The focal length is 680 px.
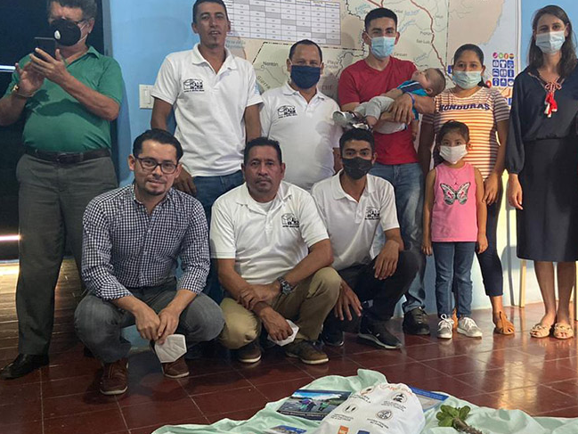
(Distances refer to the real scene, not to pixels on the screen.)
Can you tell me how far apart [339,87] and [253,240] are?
3.55 feet

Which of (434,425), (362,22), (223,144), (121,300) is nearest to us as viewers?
(434,425)

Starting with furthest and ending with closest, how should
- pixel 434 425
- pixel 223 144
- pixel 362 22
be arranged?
pixel 362 22
pixel 223 144
pixel 434 425

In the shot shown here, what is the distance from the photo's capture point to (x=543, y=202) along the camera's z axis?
3394mm

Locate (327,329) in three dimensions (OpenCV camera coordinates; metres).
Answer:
(0.19, 0.56, 3.38)

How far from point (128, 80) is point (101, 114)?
0.51 metres

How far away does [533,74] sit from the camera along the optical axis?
338 cm

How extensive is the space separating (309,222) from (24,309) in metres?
1.33

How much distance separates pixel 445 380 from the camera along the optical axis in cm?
274

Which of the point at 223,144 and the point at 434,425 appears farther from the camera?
the point at 223,144

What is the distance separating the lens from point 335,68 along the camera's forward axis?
157 inches

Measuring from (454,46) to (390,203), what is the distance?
4.56 ft

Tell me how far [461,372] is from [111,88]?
200 centimetres

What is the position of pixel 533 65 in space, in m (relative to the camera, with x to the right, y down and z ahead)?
(1.23, -0.76, 3.38)

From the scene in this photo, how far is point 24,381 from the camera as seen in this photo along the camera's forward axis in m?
3.02

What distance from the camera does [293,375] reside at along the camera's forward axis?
2.91 m

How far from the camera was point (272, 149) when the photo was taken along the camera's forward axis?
10.1 ft

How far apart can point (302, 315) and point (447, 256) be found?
2.90ft

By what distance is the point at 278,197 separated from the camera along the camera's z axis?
10.5ft

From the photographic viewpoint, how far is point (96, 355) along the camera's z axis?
278 cm

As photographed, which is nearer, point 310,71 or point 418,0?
point 310,71

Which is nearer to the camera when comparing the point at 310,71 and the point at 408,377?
the point at 408,377

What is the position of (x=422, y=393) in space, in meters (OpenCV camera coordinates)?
(0.49, 0.65, 2.48)
